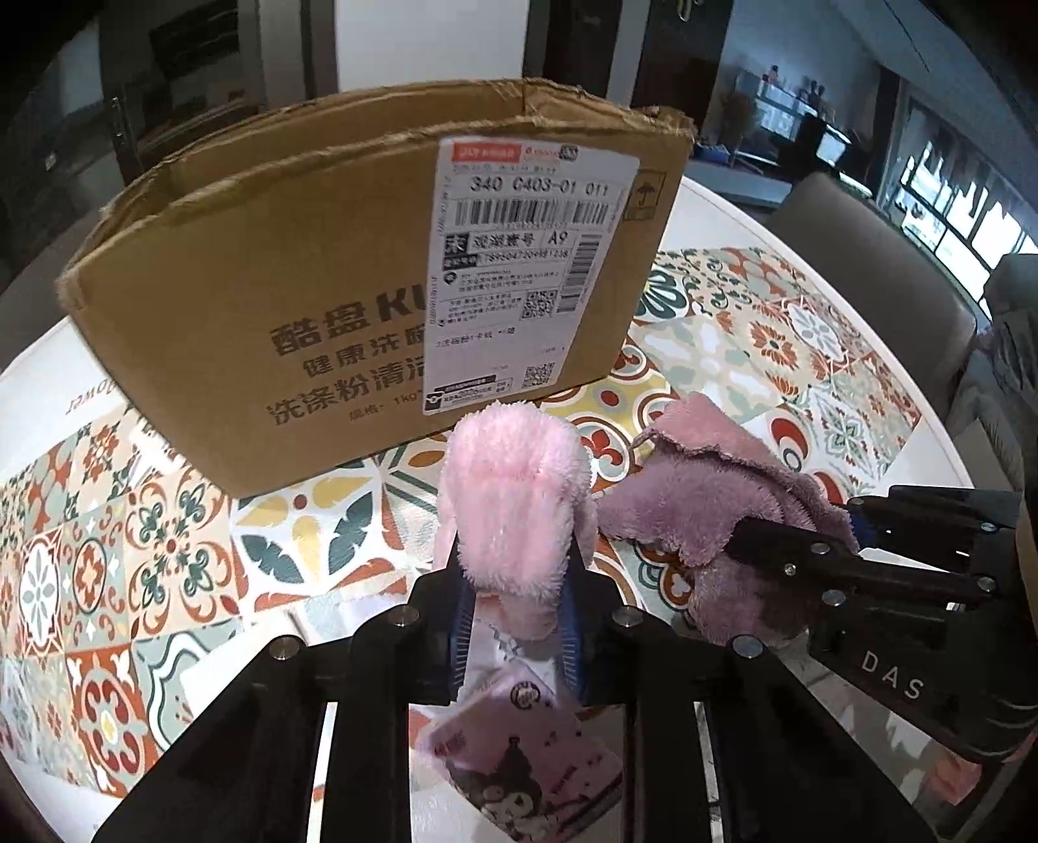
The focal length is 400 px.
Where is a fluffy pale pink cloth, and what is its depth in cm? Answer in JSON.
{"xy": [513, 498], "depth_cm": 9.9}
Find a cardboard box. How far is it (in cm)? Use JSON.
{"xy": [211, 288], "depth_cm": 8.4}
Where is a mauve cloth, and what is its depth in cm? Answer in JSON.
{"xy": [708, 475], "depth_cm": 15.1}
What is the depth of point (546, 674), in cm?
14.7
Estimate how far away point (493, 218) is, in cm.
11.3
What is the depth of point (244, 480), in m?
0.160
